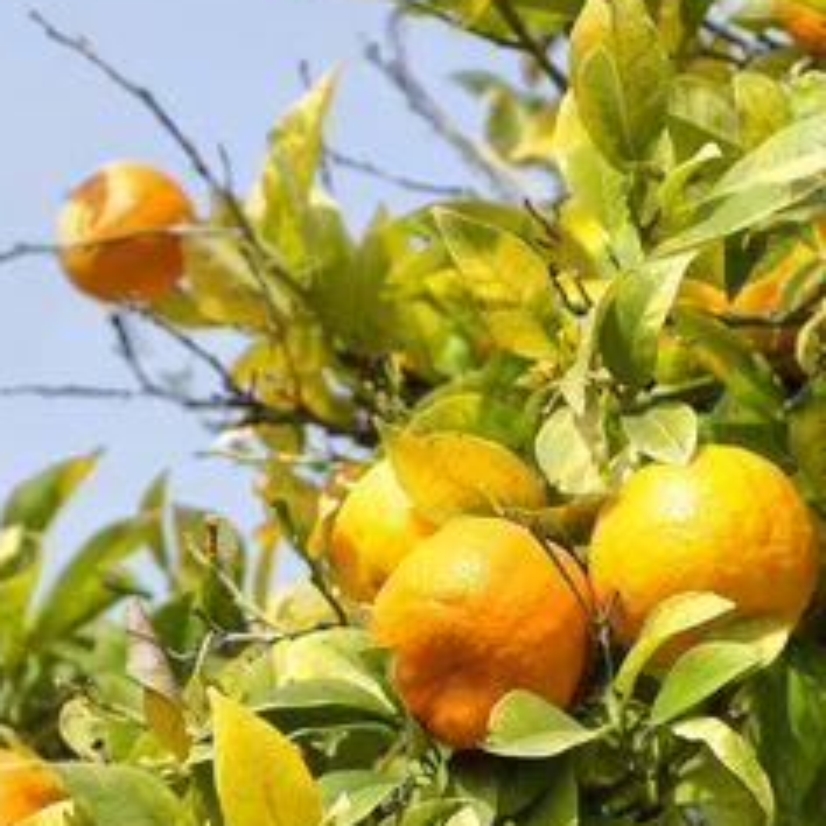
Which has the larger depth value, the point at (141,222) or the point at (561,603)?
[A] the point at (561,603) [B] the point at (141,222)
B
At what distance from the camera does the orange fruit at (481,624) appear?
[A] 594 millimetres [B] 1176 millimetres
B
What depth would a depth sensor at the camera report for the point at (715,509)?
[A] 1183 millimetres [B] 539 millimetres
A
